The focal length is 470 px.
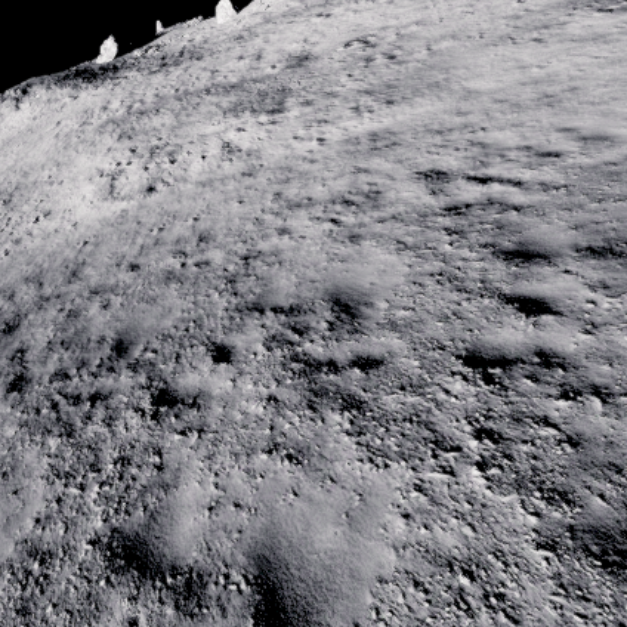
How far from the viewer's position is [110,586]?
4281 mm

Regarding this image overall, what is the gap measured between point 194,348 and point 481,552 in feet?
16.4

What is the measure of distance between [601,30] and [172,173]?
557 inches

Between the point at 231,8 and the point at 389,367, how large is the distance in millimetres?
56968

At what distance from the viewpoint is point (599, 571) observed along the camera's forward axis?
322 cm

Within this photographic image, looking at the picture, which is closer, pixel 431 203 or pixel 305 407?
pixel 305 407

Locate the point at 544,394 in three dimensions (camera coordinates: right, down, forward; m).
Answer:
(2.12, 0.73, 4.51)

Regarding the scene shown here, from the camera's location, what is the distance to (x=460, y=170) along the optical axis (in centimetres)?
953

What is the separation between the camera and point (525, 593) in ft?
10.7

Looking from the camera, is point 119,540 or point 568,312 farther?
point 568,312

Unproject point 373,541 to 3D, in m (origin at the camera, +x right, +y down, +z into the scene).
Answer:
(0.47, 1.80, 3.86)

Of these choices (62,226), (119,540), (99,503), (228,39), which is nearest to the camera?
(119,540)

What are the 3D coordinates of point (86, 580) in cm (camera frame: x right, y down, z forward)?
(-213, 248, 441)

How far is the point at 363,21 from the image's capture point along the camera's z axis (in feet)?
83.7

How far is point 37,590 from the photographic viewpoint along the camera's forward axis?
4.49m

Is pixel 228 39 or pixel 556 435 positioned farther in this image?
pixel 228 39

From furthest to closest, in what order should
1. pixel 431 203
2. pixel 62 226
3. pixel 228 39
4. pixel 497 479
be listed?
pixel 228 39
pixel 62 226
pixel 431 203
pixel 497 479

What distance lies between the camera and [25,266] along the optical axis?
1457 cm

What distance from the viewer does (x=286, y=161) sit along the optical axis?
1418 cm

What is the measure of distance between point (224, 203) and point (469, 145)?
654cm

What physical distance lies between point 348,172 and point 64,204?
14.0 meters

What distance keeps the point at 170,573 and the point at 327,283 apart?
15.3ft

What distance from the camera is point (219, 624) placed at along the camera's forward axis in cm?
370
